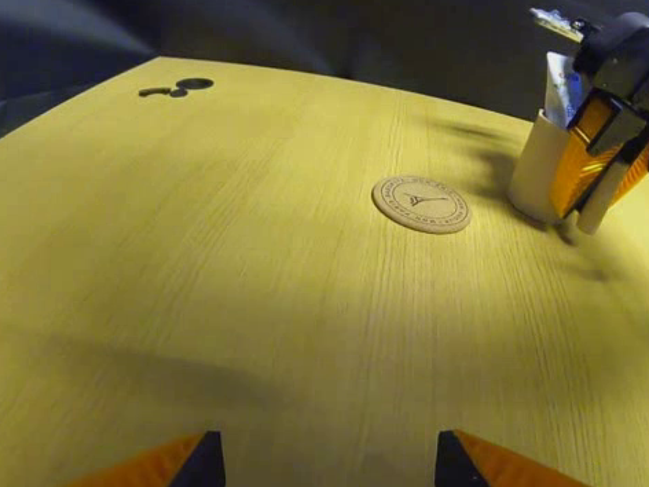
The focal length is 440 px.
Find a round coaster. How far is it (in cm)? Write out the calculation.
Location: (413, 200)
Opposite edges: (372, 190), (469, 218)
Size in the image = sqrt((469 - 372)^2 + (218 - 190)^2) = 101 px
Actual size: about 9.0 cm
Depth = focal length * actual size / size in the image = 440 * 9.0 / 101 = 39.2 cm
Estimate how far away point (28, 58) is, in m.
0.519
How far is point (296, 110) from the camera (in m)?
0.513
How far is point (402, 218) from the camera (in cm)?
35.7
